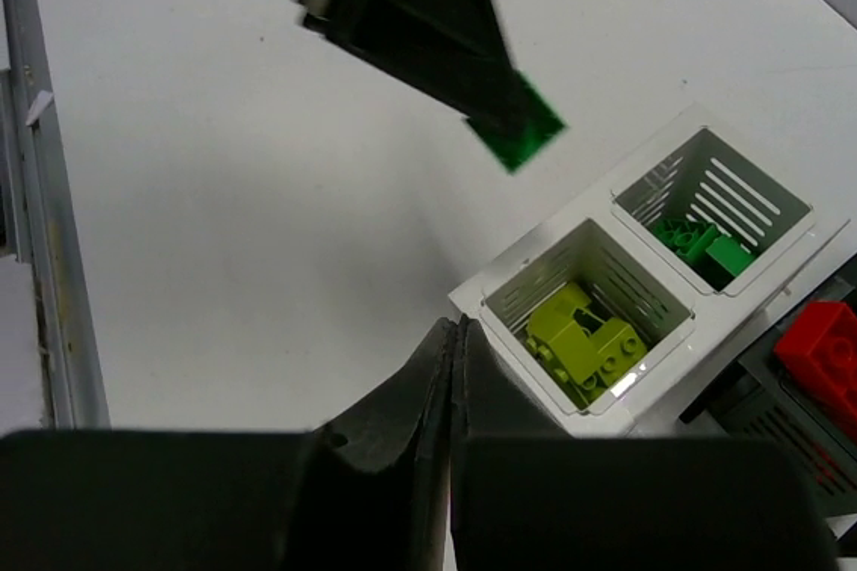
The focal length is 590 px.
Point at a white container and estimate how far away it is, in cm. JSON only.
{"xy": [697, 171], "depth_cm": 36.7}
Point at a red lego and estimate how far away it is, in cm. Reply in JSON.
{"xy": [832, 355], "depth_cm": 25.6}
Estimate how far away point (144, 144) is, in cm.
54.0
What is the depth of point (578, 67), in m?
0.538
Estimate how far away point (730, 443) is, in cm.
3.4
